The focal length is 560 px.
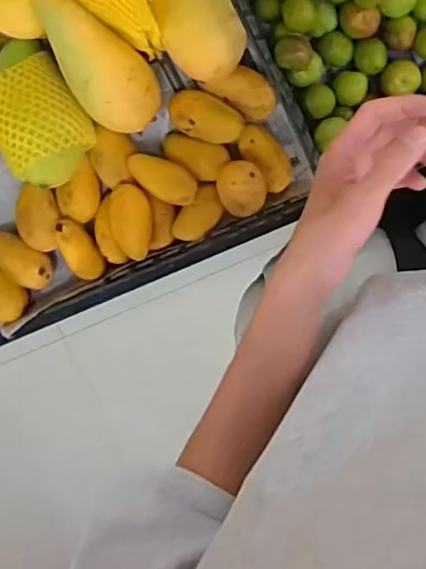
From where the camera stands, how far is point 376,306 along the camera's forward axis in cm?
42.3

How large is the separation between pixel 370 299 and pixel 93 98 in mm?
317

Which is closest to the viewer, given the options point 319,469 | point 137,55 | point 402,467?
point 402,467

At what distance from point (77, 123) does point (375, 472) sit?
42.1cm

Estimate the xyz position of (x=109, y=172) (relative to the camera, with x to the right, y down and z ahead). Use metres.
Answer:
(-0.112, -0.126, 0.606)

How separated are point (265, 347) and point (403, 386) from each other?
3.71 inches

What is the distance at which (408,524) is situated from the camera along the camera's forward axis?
0.919 ft

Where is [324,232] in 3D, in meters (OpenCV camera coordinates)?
(0.076, -0.037, 0.370)

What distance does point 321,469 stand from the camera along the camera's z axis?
0.354 meters

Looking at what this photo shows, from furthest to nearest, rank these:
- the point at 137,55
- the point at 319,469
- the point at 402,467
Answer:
the point at 137,55
the point at 319,469
the point at 402,467

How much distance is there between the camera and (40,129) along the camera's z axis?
54.1 centimetres

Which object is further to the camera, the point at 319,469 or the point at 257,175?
the point at 257,175

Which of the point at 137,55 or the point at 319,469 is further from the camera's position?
the point at 137,55

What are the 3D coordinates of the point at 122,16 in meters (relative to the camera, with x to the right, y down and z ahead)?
(-0.083, -0.244, 0.477)

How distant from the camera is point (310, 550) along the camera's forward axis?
0.293 metres

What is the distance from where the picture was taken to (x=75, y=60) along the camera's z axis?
0.511m

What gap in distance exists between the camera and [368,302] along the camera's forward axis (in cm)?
42.7

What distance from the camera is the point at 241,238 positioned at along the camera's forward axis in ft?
1.951

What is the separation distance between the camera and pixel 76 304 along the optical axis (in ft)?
2.117

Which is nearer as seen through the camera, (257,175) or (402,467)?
(402,467)

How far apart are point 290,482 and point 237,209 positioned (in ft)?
0.987

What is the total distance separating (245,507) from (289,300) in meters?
0.128
